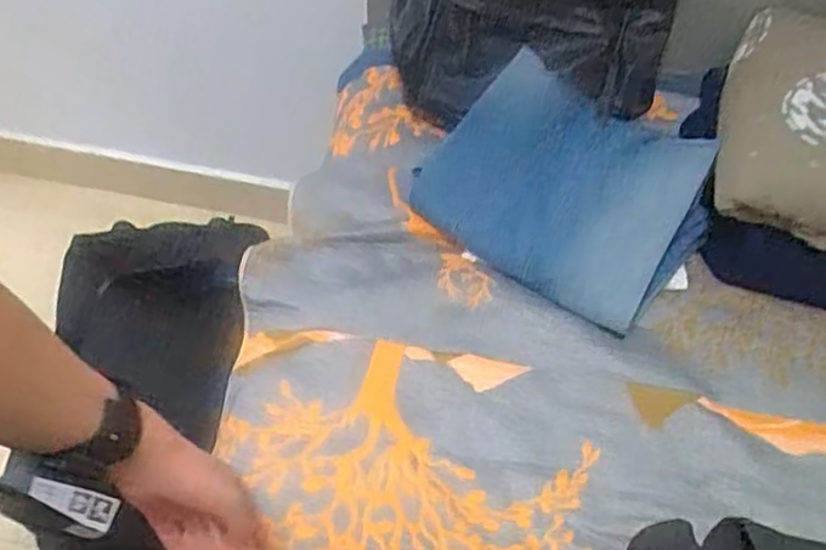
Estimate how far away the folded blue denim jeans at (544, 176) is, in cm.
94.9
